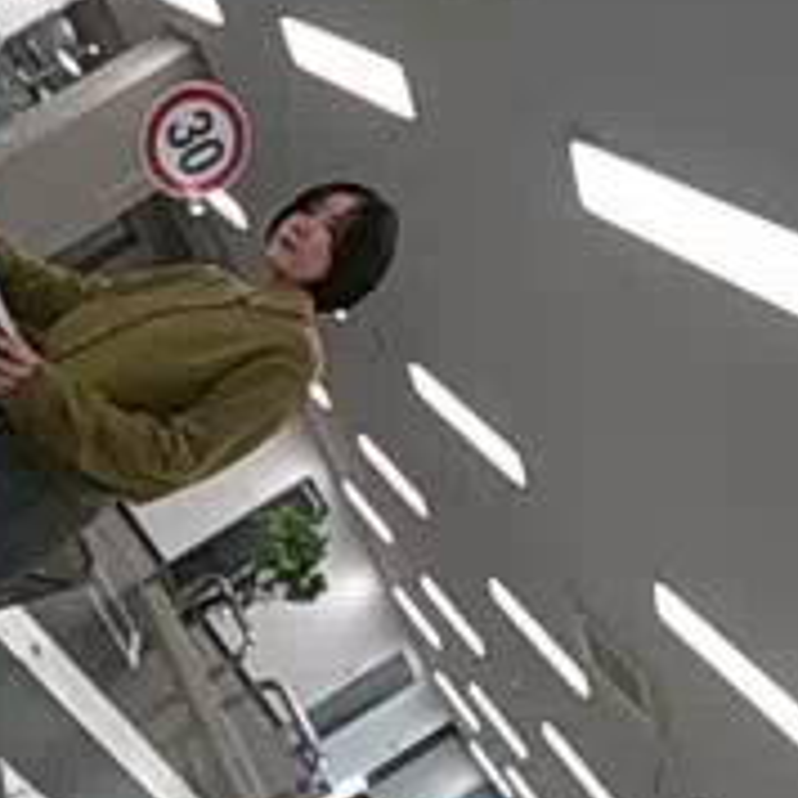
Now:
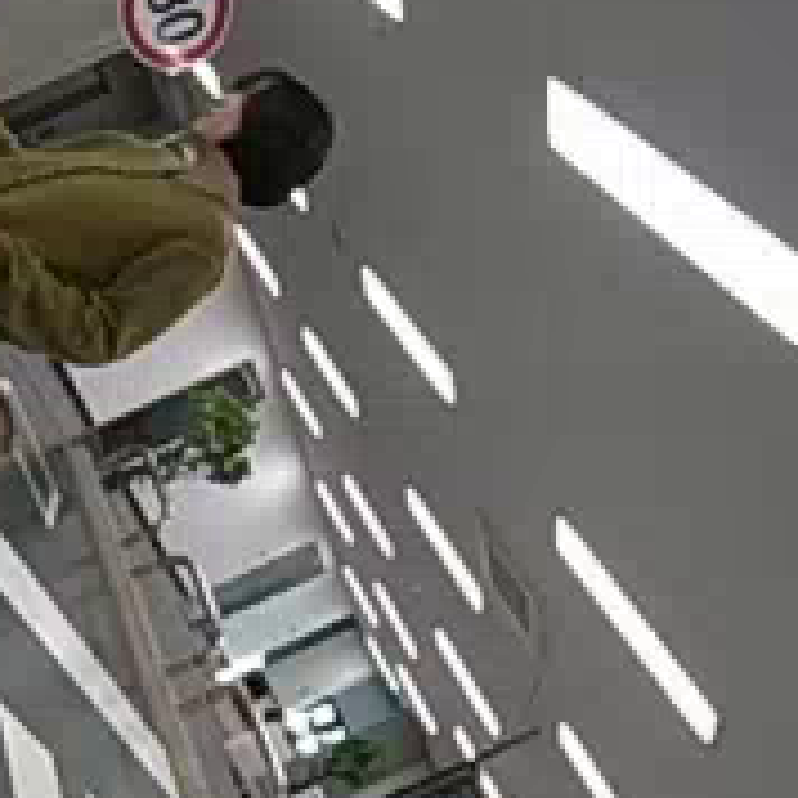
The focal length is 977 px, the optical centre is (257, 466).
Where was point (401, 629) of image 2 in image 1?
[505, 730]
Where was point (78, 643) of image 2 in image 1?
[177, 783]
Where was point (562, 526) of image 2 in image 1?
[662, 593]
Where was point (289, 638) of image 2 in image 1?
[389, 755]
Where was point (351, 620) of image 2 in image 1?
[452, 728]
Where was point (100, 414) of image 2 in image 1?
[169, 550]
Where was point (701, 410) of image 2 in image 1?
[790, 446]
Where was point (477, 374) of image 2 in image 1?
[544, 450]
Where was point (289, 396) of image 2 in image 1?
[354, 506]
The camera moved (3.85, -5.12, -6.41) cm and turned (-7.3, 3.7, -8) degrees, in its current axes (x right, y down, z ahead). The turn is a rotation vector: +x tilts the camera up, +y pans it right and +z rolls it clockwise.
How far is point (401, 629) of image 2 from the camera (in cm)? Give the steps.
Same point in image 1: (505, 730)
Lens distortion: small
With the camera's turn undone = (505, 730) rotated by (7.3, -3.7, 8) degrees = (404, 624)
Parallax in y = 624 − 629 = -5 px, too small to triangulate
Depth by eye ≈ 854.4 cm
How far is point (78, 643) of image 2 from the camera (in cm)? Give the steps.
Same point in image 1: (177, 783)
Lens distortion: small
With the camera's turn undone = (177, 783) rotated by (7.3, -3.7, 8) degrees = (83, 635)
Parallax in y = 635 − 643 = -8 px, too small to triangulate
Depth by eye ≈ 596.7 cm
